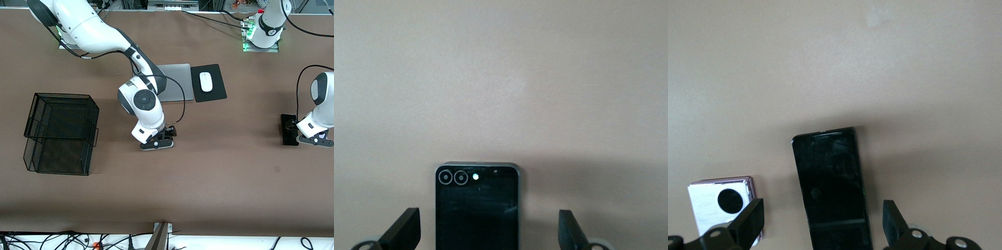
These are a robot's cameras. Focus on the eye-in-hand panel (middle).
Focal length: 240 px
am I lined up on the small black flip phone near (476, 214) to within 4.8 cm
Yes.
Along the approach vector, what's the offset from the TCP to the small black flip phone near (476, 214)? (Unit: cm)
2.9 cm.
